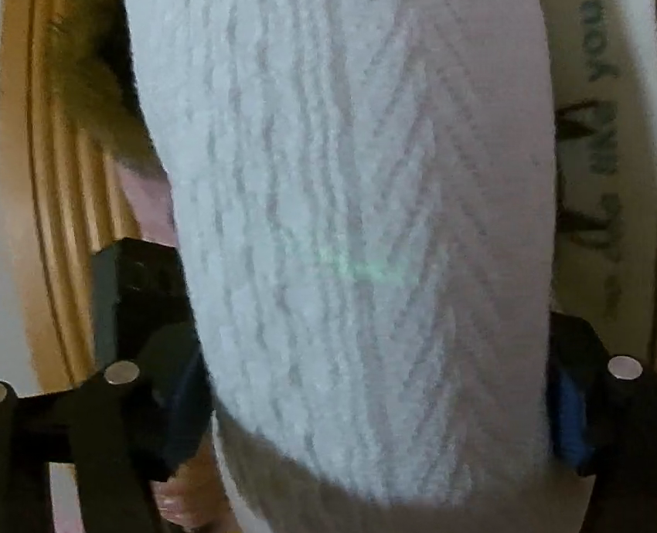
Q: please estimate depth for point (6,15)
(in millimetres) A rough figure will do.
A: 903
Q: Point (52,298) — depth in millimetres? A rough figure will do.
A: 969
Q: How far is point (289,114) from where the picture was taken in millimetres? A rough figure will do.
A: 69
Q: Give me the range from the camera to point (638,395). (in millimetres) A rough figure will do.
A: 72
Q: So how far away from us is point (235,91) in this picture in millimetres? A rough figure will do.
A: 71
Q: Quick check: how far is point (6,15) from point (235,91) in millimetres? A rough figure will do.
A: 1309
